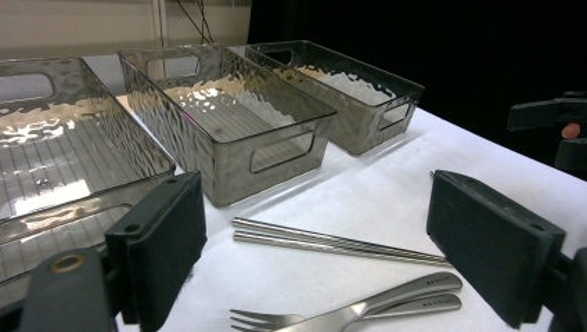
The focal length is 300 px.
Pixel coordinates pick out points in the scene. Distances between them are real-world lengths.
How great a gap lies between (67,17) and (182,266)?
113.8 cm

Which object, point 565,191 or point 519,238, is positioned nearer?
point 519,238

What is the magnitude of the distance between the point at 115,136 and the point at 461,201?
1.141 feet

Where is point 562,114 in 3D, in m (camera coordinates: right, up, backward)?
(0.254, 0.049, -0.281)

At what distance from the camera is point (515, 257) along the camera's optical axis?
6.7 cm

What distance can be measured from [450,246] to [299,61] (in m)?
0.573

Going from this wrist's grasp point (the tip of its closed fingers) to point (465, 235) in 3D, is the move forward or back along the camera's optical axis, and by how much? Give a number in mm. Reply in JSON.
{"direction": "back", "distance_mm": 32}

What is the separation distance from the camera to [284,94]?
398mm

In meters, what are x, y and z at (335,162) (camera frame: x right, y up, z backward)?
(0.055, 0.005, -0.392)

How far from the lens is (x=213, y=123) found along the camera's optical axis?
419mm

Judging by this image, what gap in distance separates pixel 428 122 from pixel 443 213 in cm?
50.9

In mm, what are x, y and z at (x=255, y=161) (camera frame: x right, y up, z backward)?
(-46, 6, -362)

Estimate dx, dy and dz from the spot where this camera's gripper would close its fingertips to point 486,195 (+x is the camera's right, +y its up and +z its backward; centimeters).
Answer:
(4.2, 0.0, 3.4)

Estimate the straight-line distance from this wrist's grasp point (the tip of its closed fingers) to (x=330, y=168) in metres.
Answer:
0.270

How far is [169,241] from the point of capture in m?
0.071

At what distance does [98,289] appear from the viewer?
49mm

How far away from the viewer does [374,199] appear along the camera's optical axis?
344 millimetres

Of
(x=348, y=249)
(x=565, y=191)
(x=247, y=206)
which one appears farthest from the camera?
(x=565, y=191)

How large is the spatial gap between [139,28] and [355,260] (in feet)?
3.544

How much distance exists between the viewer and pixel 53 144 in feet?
1.082

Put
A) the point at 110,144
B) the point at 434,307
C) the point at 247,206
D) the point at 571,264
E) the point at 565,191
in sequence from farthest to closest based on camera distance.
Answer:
the point at 565,191 → the point at 110,144 → the point at 247,206 → the point at 434,307 → the point at 571,264

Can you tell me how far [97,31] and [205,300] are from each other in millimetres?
1062

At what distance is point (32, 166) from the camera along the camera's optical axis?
0.974ft

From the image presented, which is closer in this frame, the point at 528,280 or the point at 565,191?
the point at 528,280

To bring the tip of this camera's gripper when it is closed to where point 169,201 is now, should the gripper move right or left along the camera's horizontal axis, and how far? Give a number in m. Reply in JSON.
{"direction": "left", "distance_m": 0.041}

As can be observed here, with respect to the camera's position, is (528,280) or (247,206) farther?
(247,206)

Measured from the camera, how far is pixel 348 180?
0.365 metres
